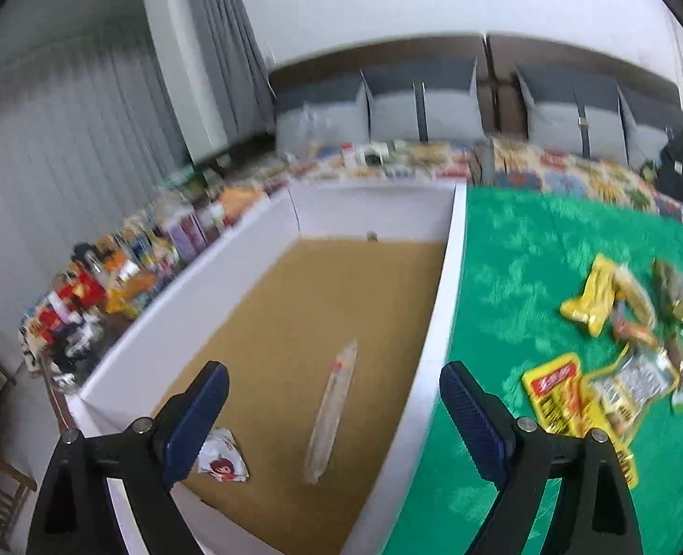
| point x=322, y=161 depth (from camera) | 48.8 inches |
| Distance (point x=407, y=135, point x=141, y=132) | 104.0 inches |
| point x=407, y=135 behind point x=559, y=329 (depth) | 36.7 inches |
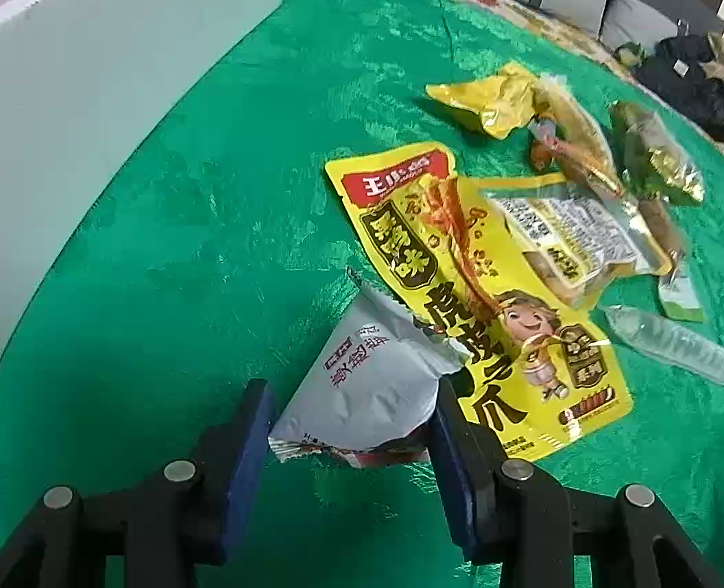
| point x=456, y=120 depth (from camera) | 10.6 inches |
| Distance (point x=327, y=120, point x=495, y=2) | 39.2 inches |
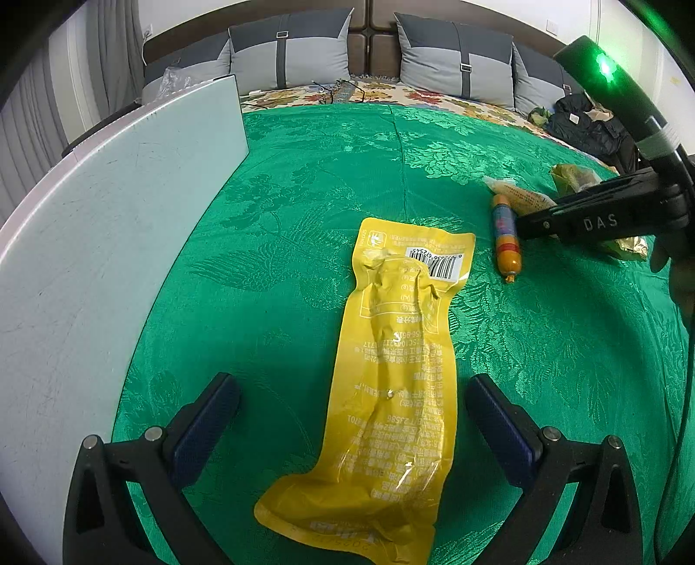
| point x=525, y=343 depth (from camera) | 4.8 inches |
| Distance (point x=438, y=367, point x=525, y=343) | 2.7 inches |
